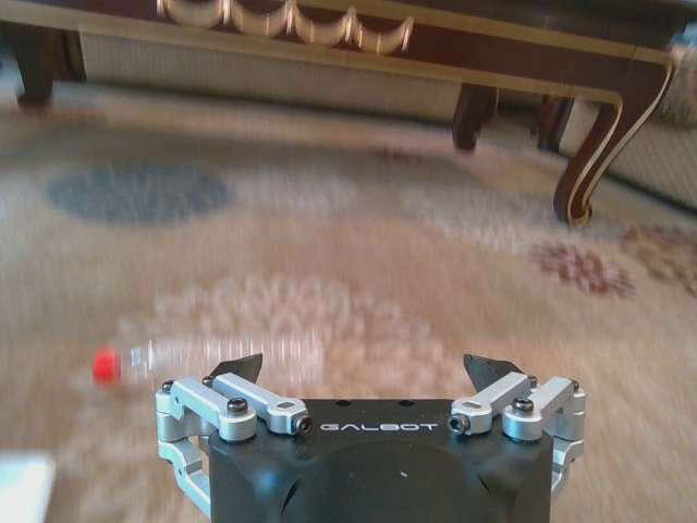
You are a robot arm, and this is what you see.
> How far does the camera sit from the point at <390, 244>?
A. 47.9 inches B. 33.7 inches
B
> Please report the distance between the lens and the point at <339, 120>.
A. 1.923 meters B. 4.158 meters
A
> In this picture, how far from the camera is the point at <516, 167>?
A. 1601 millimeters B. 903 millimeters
A
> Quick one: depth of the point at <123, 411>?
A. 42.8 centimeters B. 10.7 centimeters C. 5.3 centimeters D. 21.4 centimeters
A
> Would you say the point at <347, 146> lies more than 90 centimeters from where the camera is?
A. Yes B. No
A
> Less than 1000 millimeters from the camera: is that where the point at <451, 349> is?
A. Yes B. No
A
